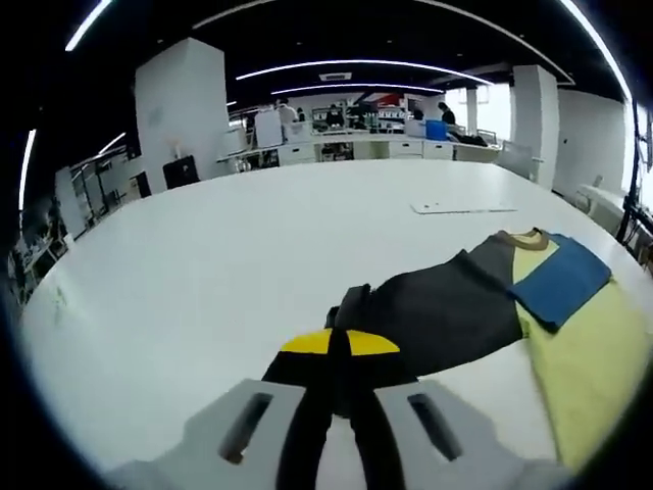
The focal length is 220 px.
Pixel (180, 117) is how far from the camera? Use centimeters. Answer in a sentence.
The range from the camera to pixel (180, 117) is 168.7 cm.
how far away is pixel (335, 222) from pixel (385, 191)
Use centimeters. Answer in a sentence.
Pixel (385, 191) and pixel (335, 222) sit about 20.4 cm from each other.
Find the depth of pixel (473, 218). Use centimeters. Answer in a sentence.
The camera is separated from pixel (473, 218) by 36.9 cm.
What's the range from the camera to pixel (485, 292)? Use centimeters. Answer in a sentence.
Relative to the camera, pixel (485, 292) sits at a depth of 20.0 cm.
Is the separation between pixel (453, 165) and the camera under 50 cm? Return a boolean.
false
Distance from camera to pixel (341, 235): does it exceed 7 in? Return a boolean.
true
